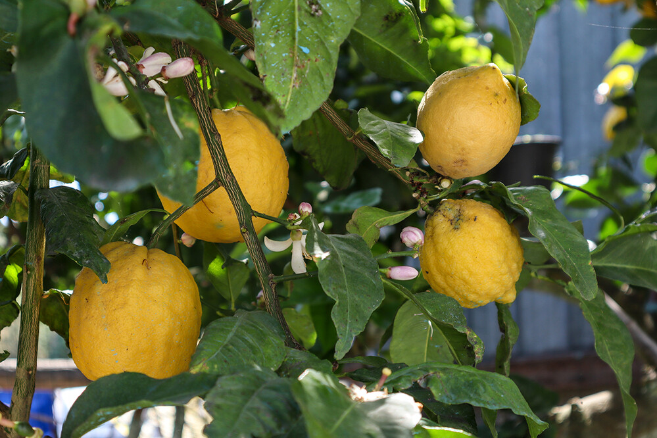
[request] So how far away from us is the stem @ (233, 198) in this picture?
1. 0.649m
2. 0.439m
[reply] 2
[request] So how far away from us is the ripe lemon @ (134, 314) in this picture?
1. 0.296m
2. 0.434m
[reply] 2
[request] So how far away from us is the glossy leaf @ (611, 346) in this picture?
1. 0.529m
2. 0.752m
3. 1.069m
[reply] 1
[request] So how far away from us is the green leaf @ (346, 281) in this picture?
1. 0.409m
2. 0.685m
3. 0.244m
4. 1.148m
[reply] 1
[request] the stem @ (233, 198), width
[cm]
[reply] 0.8cm
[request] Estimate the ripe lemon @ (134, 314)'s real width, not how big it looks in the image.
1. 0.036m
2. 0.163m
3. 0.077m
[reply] 3
